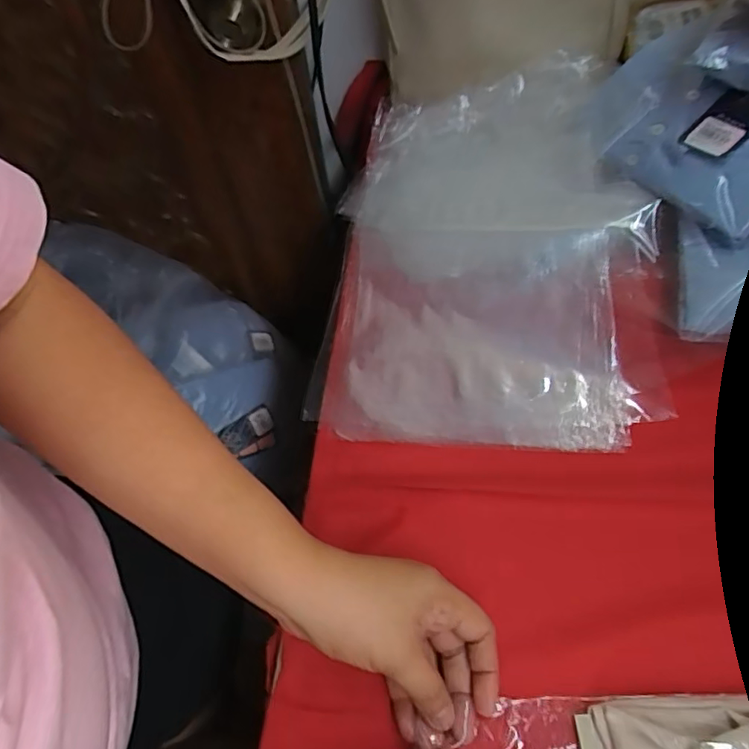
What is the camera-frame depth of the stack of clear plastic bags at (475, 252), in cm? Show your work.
Edge pixels: (559, 52), (561, 451)
Physical size across the view ≈ 37.4 cm
Size in the image = sqrt((561 - 559)^2 + (451 - 52)^2) = 399 px
Focal length ≈ 550 px
Distance from the camera = focal length * physical size / size in the image = 550 * 37.4 / 399 = 51.6 cm
